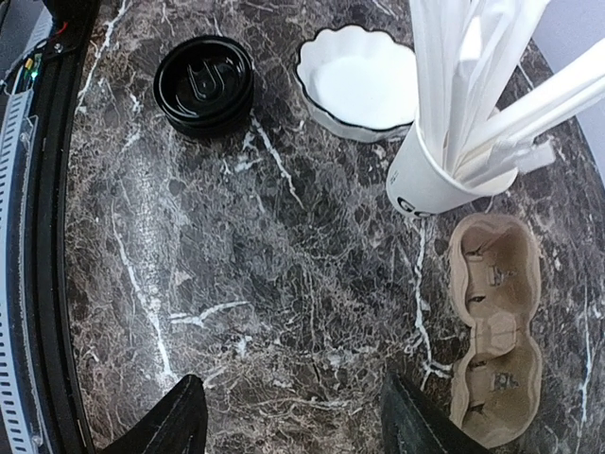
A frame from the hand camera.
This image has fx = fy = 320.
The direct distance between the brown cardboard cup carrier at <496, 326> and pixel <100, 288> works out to 357 mm.
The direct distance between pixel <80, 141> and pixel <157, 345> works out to 235 mm.
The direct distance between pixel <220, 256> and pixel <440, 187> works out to 187 mm.
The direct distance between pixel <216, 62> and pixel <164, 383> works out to 295 mm.
